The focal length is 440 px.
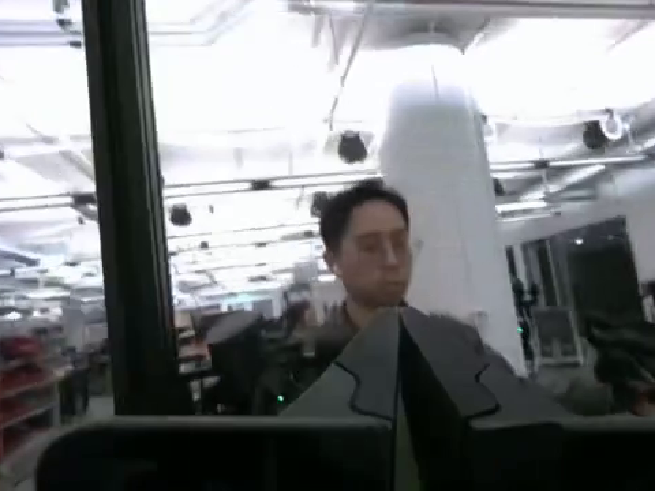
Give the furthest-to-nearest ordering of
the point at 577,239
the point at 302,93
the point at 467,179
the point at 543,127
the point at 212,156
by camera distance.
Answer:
the point at 577,239 → the point at 543,127 → the point at 212,156 → the point at 302,93 → the point at 467,179

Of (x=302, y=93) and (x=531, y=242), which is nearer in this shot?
(x=302, y=93)

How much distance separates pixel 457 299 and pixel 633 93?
122.58 inches

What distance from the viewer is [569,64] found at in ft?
11.817

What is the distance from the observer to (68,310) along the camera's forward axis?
13.288 ft

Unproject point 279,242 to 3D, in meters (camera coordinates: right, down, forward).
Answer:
(-0.488, -0.034, 4.642)

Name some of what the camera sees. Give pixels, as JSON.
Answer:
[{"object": "person", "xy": [367, 266]}]

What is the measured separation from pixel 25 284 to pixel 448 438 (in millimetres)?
4716

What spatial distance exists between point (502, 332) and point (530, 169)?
8.851 ft

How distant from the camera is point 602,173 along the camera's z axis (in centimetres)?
504.4

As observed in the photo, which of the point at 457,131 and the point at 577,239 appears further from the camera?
the point at 577,239

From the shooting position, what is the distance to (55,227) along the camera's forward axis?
404.8 cm

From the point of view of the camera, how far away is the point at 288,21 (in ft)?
8.900

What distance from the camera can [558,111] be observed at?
431.2 centimetres

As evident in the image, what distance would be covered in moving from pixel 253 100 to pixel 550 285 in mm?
4108

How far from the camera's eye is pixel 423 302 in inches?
114.06

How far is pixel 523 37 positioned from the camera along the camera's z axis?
3.233 meters

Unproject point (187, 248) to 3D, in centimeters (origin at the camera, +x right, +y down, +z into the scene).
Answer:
(-140.7, 3.6, 463.6)
